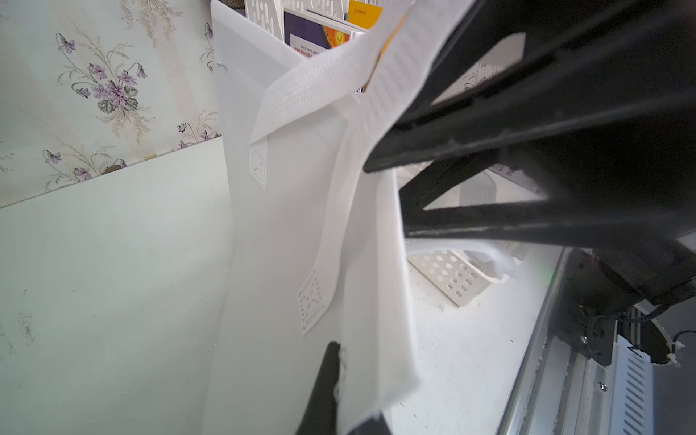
Q1. Looking at this photo, what's the depth of the low white perforated tray at 451,279 in centimetres?
A1. 34.6cm.

Q2. Compare the depth of the spot at 535,407 and the spot at 330,339; which is closer to the camera?
A2. The spot at 330,339.

Q3. How far away does the spot at 277,48 sit from the point where this was shot in centimetres?
A3. 13.0cm.

Q4. Does the camera see the spot at 101,235 from a shorter distance than the spot at 63,419?
A4. No.

